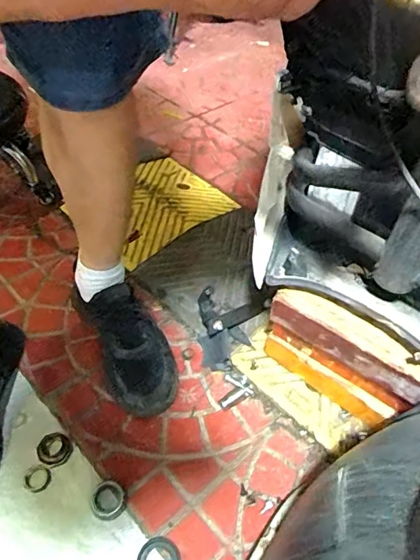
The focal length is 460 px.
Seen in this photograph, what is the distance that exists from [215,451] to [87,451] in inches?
6.77

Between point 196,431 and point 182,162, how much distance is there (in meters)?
0.653

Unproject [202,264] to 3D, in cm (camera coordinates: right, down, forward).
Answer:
(-1.4, -2.8, 83.5)

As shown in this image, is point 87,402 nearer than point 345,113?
No

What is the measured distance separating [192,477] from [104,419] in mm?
142

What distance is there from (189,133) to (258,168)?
22.8cm

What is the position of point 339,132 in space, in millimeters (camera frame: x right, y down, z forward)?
(147, -168, 527)

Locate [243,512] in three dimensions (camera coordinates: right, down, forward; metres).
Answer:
(0.043, 0.294, 0.582)

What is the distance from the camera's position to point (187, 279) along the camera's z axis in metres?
0.818

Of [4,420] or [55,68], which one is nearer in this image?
[55,68]

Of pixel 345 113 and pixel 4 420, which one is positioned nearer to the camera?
pixel 345 113

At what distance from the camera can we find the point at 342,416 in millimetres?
657

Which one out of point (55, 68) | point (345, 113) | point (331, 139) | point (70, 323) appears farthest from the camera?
point (70, 323)

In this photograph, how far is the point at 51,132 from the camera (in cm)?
47.9

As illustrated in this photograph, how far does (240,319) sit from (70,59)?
42.9 cm

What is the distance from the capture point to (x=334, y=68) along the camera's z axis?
466 mm

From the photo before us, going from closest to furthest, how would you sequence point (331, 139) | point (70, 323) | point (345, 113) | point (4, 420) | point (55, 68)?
point (55, 68), point (345, 113), point (331, 139), point (4, 420), point (70, 323)

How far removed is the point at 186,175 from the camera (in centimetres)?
104.0

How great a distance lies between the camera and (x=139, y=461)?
611 mm

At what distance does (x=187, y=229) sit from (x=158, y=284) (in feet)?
0.476

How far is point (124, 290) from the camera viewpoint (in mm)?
710

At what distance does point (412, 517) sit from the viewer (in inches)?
13.63

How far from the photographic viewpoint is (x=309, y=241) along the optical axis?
0.653 m
